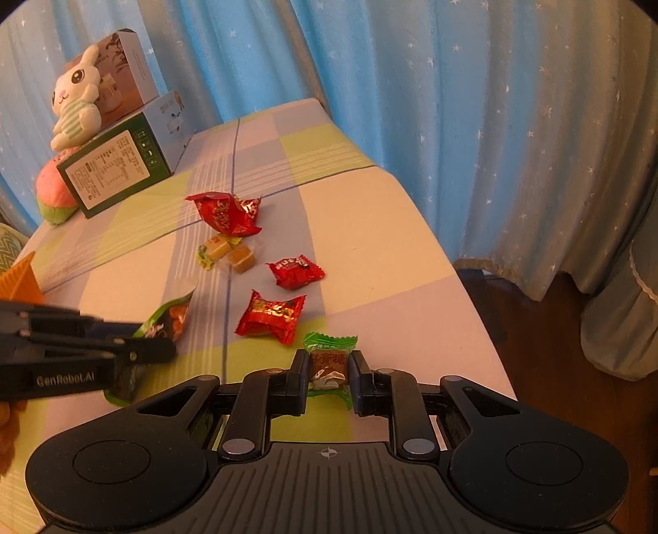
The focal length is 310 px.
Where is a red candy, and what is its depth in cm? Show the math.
Position in the image: (293, 273)
Edges: (276, 278), (318, 266)
Apparent size = √((318 − 276)² + (278 − 266)²) = 44 px
True size ≈ 3.3 cm
Depth = focal length × true size / apparent size = 310 × 3.3 / 44 = 23.2 cm
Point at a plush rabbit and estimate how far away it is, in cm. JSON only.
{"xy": [83, 127], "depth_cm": 34.3}
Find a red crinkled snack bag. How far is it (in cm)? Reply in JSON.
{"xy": [231, 215], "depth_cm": 26.8}
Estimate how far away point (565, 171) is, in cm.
62.5
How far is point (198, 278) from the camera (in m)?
0.265
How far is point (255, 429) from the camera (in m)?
0.063
